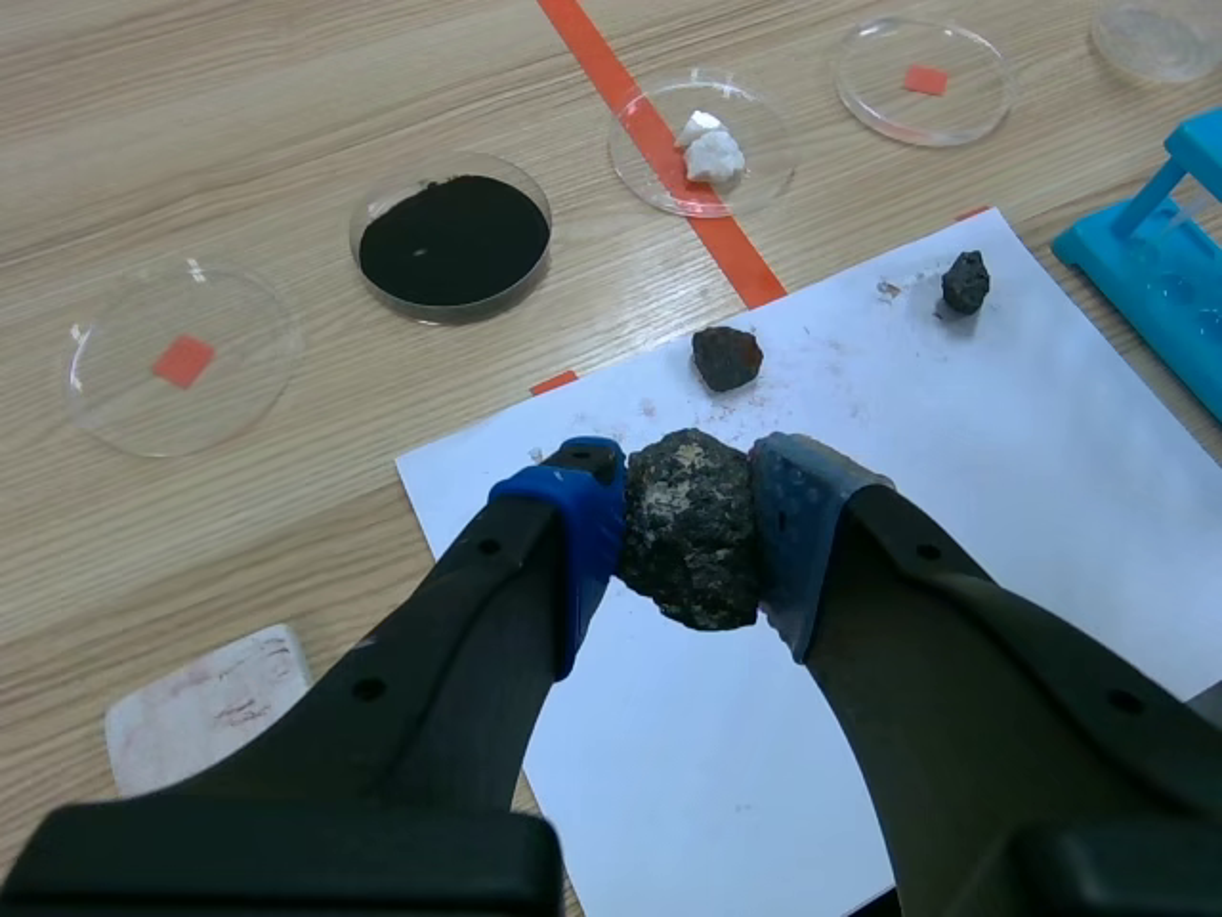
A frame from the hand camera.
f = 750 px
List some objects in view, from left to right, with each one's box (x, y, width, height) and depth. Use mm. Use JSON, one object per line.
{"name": "clear petri dish", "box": [67, 258, 235, 199], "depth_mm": 299}
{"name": "clear petri dish", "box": [349, 153, 203, 172], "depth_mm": 326}
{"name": "black powder", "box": [359, 176, 191, 130], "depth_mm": 325}
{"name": "white paper sheet", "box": [397, 212, 825, 705], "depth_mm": 242}
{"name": "clear petri dish", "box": [609, 67, 187, 151], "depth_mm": 353}
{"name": "white rock", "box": [676, 111, 46, 38], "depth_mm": 346}
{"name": "white rock", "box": [684, 130, 61, 55], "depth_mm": 339}
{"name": "clear petri dish", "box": [834, 17, 184, 130], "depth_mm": 381}
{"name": "blue plastic stand", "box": [1052, 109, 170, 311], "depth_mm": 313}

